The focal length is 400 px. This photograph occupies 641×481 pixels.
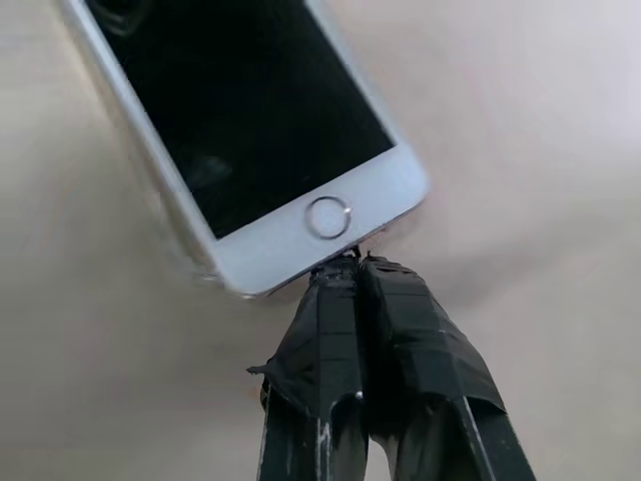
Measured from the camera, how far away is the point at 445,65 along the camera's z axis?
0.126 meters

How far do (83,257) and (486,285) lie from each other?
0.365ft

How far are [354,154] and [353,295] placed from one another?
39 millimetres

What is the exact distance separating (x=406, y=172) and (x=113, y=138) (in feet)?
0.254

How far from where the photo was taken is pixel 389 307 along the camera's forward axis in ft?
0.228

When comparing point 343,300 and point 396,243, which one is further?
point 396,243

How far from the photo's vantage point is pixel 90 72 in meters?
0.106

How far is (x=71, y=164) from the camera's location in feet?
0.330

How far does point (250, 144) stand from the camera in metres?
0.094

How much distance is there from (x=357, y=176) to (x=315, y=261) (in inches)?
0.94

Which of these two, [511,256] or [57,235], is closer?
[57,235]

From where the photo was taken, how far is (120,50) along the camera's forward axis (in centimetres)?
9.1

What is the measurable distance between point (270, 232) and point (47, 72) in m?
0.075

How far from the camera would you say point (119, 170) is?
4.04 inches

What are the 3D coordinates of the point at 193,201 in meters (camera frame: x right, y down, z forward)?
(-0.027, -0.009, 0.088)

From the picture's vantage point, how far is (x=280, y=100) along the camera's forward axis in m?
0.098

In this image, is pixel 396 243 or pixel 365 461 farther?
pixel 396 243

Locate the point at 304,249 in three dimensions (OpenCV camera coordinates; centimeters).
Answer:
(-0.2, 0.2, 9.3)

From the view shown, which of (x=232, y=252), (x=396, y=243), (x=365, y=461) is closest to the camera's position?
(x=365, y=461)

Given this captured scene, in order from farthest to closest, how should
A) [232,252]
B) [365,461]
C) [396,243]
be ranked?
[396,243]
[232,252]
[365,461]

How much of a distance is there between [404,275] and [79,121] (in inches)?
3.60

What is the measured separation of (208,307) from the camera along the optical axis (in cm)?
9.8

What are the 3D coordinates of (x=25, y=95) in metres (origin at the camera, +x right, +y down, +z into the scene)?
(-0.075, -0.037, 0.101)
